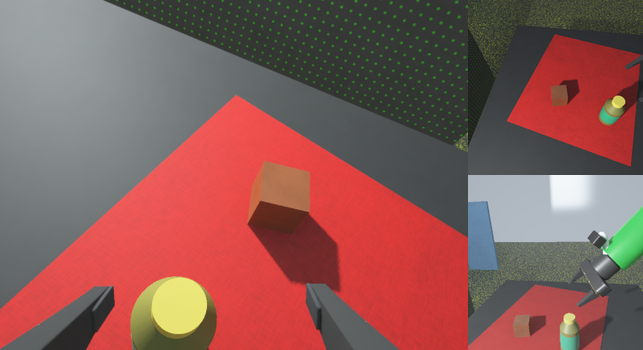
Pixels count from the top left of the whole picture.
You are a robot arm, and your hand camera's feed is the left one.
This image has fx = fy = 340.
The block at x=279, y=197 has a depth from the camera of 32 cm.
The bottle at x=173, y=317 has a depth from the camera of 18 cm.
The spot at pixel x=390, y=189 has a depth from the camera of 42 cm.
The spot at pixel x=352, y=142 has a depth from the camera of 46 cm.
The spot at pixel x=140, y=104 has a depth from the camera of 42 cm.
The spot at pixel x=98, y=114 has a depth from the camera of 39 cm.
